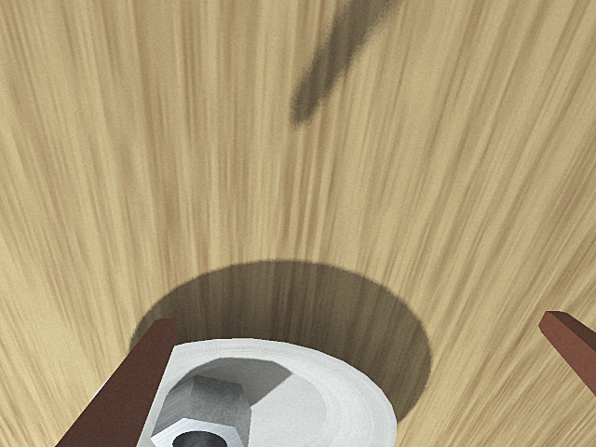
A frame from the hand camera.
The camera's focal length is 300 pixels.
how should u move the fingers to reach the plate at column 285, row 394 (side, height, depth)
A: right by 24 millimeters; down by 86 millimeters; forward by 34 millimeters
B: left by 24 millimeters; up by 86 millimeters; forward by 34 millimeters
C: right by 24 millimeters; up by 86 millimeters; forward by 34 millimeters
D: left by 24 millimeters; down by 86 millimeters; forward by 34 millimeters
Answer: D
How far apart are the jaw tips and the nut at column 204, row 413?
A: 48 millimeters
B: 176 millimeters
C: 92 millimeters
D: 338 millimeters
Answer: C
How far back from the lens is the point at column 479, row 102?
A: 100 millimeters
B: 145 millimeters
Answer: A
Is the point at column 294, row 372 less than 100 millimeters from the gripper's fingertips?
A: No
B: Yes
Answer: B
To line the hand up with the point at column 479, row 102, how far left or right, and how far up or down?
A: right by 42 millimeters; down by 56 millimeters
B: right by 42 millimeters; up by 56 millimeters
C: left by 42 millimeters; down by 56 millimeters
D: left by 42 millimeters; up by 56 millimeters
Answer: B
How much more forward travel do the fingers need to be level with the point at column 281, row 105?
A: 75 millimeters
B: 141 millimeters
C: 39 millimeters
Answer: C
